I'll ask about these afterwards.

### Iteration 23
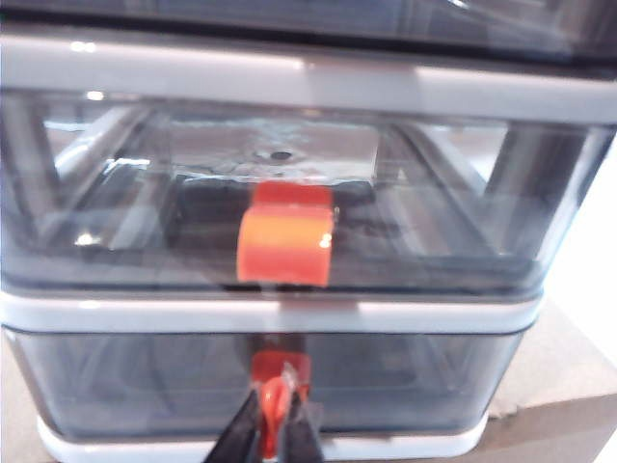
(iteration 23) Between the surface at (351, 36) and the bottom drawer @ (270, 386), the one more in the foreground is the surface at (351, 36).
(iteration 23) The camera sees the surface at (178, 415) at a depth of 0.117 metres.

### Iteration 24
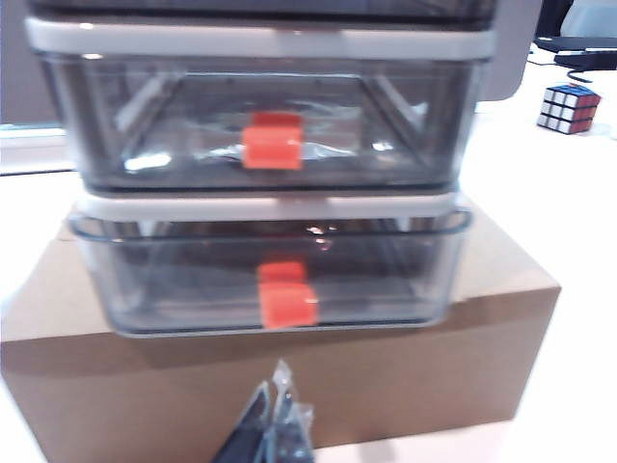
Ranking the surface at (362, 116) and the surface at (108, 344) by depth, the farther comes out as the surface at (108, 344).
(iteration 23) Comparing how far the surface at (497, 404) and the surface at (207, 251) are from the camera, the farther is the surface at (497, 404).
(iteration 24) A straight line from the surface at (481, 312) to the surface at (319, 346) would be 0.073 metres long.

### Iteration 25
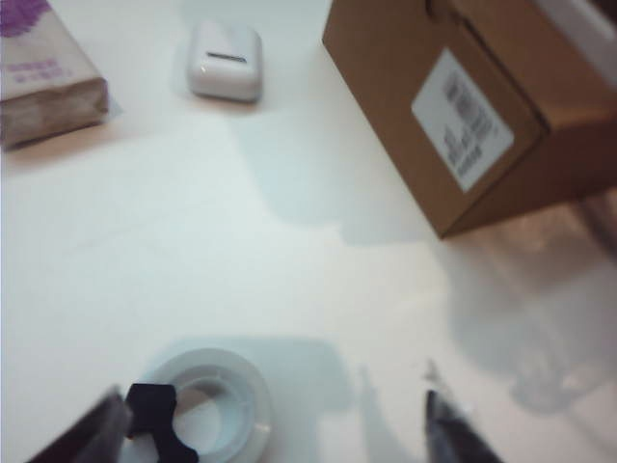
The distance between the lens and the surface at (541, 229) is 0.267 metres.

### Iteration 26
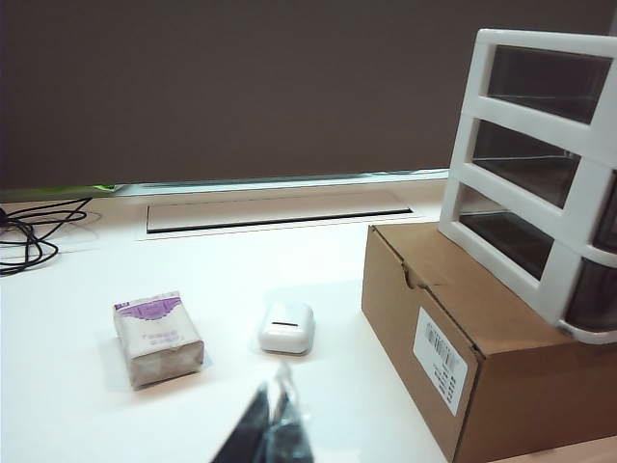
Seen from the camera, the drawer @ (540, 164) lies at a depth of 0.285 metres.
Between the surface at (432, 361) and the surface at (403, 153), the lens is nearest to the surface at (432, 361).
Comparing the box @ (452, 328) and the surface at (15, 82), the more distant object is the surface at (15, 82).
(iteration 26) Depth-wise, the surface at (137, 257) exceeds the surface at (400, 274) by 0.154 metres.
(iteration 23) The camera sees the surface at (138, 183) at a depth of 0.082 metres.
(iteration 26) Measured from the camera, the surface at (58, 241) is 0.500 metres away.
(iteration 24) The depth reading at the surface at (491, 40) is 0.126 metres.
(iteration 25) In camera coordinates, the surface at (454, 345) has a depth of 0.210 metres.
